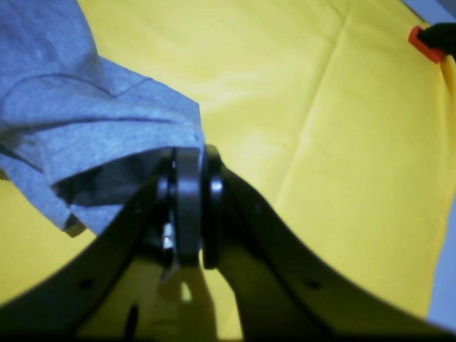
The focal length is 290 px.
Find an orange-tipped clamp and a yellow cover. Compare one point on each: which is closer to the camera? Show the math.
Orange-tipped clamp: pixel (434, 53), depth: about 38.1 cm
Yellow cover: pixel (336, 114), depth: about 32.0 cm
Compare the depths: 32.0 < 38.1
Closer to the camera: yellow cover
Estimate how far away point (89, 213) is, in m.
0.184
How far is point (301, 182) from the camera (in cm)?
28.8
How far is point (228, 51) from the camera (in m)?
0.295
